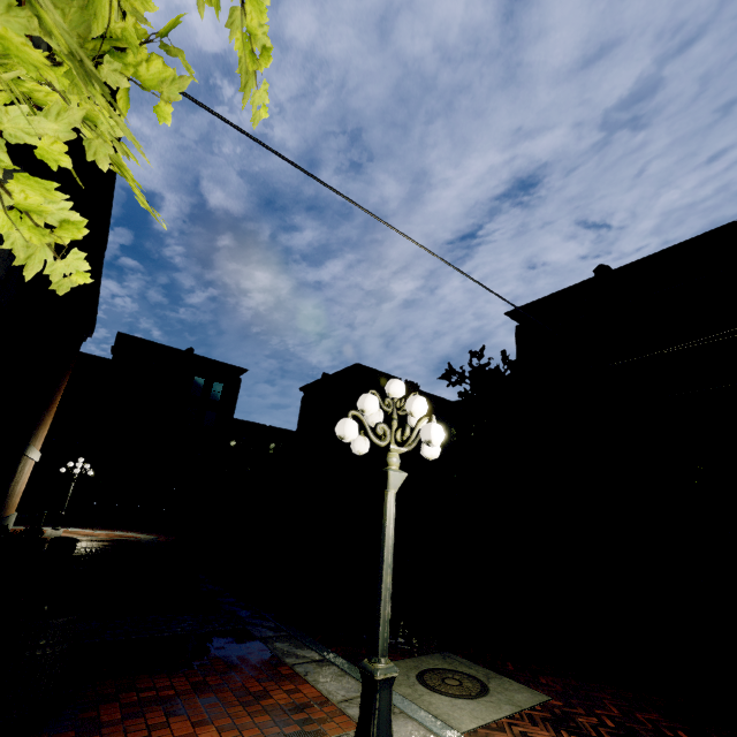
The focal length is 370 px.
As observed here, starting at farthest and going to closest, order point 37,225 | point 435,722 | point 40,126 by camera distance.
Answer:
1. point 435,722
2. point 37,225
3. point 40,126

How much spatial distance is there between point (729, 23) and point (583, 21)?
25.4 meters

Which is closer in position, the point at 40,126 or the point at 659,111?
the point at 40,126

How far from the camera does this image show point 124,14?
6.09 m

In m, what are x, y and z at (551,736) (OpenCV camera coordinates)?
(2.20, 4.43, 4.43)

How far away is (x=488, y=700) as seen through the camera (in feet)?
16.9

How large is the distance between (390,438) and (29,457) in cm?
1805

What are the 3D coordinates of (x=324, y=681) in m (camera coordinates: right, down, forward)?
(-0.60, 4.24, 5.00)

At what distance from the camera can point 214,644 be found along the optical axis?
6.02 meters

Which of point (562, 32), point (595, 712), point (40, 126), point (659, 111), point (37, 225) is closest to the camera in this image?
point (40, 126)

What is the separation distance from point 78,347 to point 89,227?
11.3 metres

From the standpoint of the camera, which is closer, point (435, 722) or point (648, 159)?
point (435, 722)

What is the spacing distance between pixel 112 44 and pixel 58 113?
21 centimetres

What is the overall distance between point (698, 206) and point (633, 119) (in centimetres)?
2245

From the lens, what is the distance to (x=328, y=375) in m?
37.9

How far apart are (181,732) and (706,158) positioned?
3978 inches

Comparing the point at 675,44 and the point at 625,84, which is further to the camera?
the point at 625,84

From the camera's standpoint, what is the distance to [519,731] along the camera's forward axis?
14.7 ft

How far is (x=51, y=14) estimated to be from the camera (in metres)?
0.62

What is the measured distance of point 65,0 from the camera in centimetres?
78

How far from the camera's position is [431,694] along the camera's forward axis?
516 cm

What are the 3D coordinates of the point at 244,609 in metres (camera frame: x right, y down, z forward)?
(-2.68, 5.23, 7.99)

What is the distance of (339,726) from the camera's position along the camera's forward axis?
4.05 m
